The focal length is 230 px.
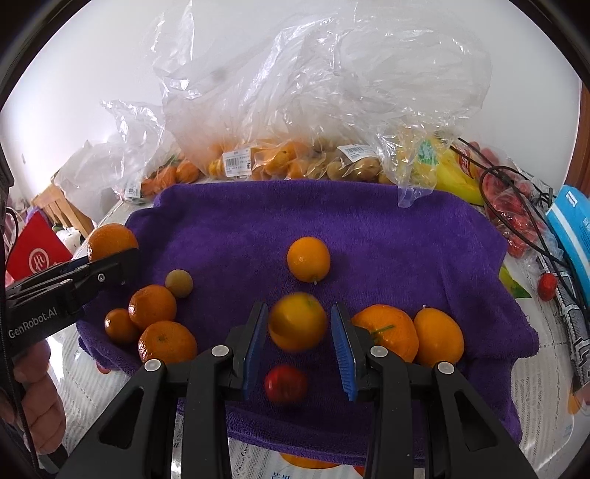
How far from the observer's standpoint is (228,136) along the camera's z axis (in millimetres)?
257

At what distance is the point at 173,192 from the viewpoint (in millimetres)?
244

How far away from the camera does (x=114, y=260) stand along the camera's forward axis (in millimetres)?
106

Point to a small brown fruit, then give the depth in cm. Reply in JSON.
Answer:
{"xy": [179, 283], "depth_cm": 16.6}

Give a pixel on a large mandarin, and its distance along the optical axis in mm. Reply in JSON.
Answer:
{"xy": [111, 240], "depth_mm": 114}

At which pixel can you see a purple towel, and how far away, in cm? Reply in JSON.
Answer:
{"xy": [369, 228], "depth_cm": 20.4}

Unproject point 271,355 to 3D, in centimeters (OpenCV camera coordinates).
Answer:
(-1.9, 6.9, 13.7)

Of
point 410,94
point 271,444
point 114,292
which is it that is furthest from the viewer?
point 114,292

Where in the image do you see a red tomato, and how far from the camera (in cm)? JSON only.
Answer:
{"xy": [286, 383], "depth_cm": 10.6}

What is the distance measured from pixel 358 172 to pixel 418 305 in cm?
15.7

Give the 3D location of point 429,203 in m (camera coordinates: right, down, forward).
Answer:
(0.119, -0.042, 0.181)

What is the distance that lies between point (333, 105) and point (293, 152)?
9.1 centimetres

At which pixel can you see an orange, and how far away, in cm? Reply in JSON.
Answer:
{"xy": [439, 337], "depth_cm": 10.2}

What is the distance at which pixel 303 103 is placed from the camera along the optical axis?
20.0 centimetres

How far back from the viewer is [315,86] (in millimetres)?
170

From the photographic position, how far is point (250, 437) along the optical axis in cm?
8.0

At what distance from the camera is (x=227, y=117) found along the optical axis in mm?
222

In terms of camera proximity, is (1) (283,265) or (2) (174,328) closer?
(2) (174,328)

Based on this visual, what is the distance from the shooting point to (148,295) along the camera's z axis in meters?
0.142

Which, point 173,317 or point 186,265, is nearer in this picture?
point 173,317

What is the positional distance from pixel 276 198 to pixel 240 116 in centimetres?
11.0

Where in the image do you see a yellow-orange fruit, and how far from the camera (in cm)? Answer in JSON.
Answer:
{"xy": [297, 326], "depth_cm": 11.5}

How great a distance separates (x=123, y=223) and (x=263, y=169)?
0.827ft
